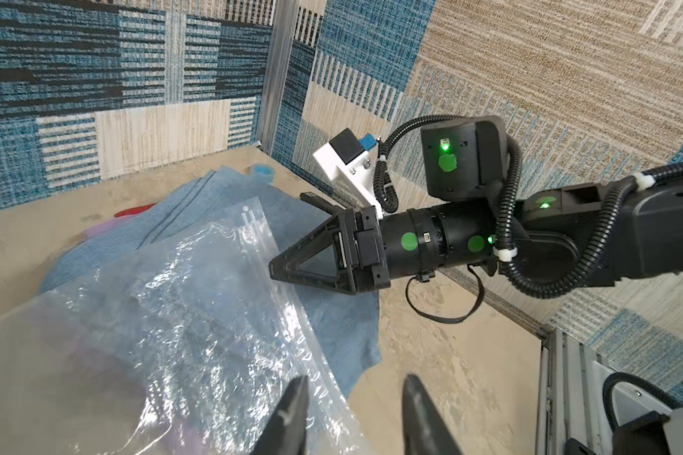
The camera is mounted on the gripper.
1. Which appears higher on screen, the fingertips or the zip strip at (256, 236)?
the zip strip at (256, 236)
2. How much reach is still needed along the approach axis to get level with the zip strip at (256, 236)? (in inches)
8.5 in
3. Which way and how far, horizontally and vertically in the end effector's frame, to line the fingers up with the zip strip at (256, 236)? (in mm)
left: 99 mm, down: 88 mm
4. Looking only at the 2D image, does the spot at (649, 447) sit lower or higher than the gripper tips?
lower
